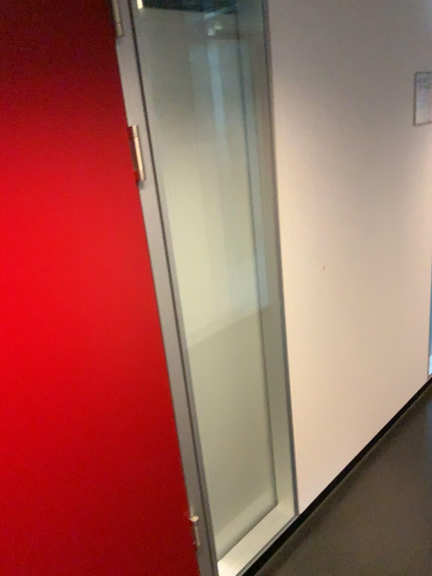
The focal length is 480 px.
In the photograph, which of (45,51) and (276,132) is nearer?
(45,51)

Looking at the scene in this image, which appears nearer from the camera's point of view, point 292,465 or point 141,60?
point 141,60

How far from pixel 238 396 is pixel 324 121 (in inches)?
39.4

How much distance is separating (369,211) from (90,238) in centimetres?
128

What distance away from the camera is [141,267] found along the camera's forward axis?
3.90 feet

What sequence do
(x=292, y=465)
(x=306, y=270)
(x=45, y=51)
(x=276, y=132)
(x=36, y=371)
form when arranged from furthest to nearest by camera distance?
(x=292, y=465) → (x=306, y=270) → (x=276, y=132) → (x=36, y=371) → (x=45, y=51)

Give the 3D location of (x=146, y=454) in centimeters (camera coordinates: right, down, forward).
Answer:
(-19, 47, 128)

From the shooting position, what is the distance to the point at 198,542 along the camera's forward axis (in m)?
1.49

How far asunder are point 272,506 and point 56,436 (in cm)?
114

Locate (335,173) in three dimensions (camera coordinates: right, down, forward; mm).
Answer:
(436, -393, 1729)

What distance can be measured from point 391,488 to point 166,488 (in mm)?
1210

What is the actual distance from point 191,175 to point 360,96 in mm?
807

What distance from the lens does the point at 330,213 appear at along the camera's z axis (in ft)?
5.74

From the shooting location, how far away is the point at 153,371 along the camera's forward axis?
1258mm

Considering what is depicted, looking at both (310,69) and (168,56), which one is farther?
(310,69)

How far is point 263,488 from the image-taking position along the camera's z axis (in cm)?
187

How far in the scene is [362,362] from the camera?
2.13 metres

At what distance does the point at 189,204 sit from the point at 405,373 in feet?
5.42

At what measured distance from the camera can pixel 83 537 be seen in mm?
1174

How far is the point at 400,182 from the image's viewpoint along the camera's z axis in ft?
6.85

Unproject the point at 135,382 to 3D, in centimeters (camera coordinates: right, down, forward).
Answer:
(-20, 26, 122)

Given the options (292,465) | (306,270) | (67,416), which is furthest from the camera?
(292,465)

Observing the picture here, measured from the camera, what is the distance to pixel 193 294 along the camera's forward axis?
1444 mm
